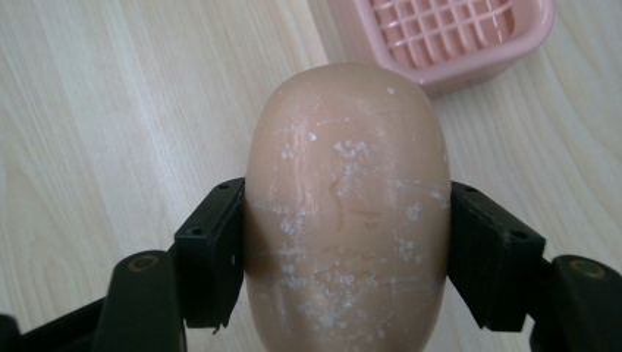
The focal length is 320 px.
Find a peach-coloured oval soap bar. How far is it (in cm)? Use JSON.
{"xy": [346, 210], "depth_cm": 7.1}
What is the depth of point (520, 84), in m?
0.167
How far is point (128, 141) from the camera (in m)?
0.162
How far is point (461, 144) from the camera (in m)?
0.166
